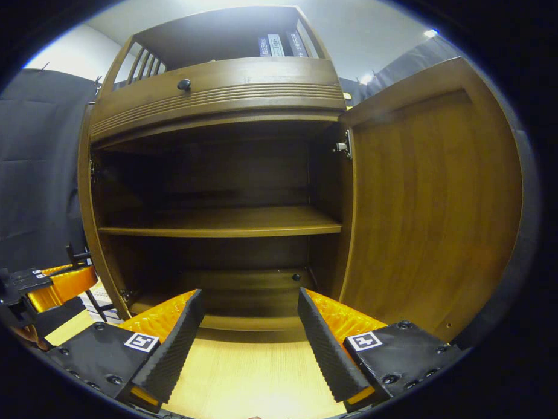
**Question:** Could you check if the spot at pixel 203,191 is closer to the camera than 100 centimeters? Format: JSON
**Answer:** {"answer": true}

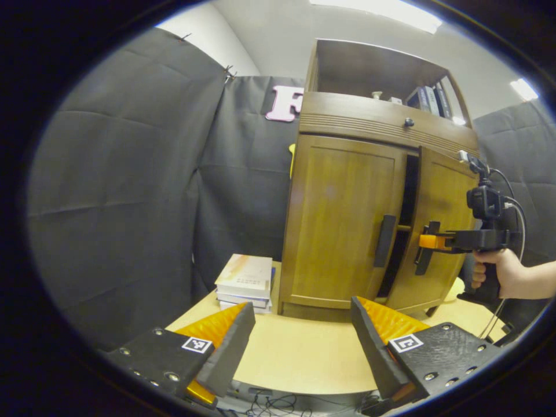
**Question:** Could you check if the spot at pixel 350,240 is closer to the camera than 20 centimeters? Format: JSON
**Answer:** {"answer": false}

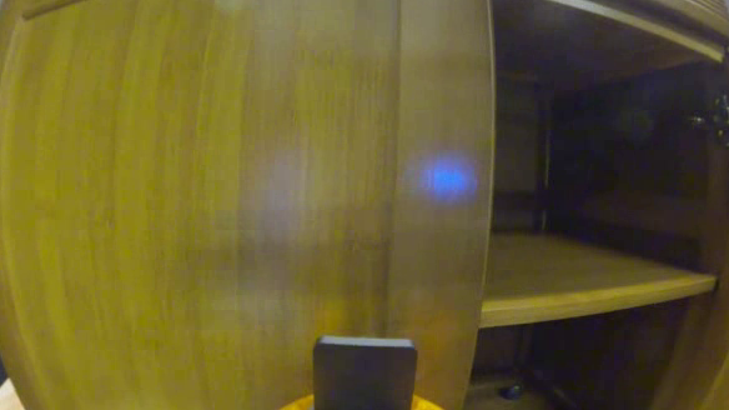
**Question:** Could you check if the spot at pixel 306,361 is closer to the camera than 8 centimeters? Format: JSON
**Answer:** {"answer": false}

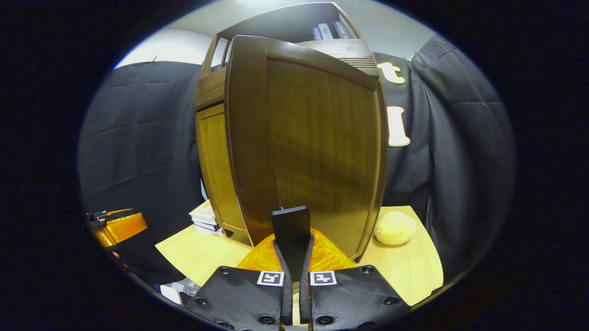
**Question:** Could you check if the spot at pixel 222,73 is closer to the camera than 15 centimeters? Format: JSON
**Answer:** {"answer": false}

